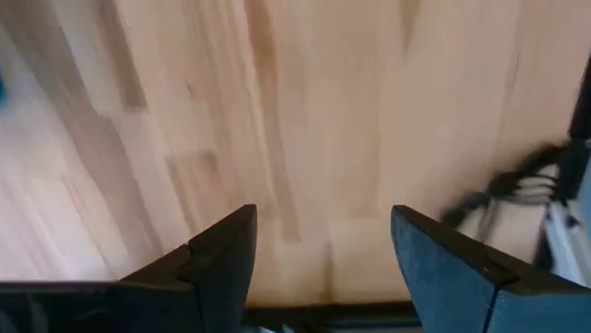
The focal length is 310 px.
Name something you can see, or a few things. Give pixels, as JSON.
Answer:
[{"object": "cable", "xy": [501, 185]}]

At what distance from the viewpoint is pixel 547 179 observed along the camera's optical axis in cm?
25.5

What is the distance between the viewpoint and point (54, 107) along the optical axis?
0.239 m

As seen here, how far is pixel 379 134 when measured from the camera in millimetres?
243

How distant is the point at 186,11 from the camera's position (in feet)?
0.697

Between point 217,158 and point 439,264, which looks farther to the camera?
point 217,158

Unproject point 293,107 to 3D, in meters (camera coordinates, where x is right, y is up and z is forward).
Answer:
(-0.001, 0.044, 0.236)

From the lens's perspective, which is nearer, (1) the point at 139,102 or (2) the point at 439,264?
(2) the point at 439,264

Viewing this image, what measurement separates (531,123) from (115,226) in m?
0.359

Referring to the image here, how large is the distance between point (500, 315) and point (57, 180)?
0.317m

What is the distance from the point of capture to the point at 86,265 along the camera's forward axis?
296 millimetres

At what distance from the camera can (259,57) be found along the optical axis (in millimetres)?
223

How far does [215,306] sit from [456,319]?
0.178ft

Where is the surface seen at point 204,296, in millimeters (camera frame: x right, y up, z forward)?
(-18, -26, 62)

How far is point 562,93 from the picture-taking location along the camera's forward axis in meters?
0.229

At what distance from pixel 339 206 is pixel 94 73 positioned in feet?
0.713

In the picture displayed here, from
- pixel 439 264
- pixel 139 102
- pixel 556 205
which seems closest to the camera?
pixel 439 264

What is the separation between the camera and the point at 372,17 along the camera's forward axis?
21.2 cm
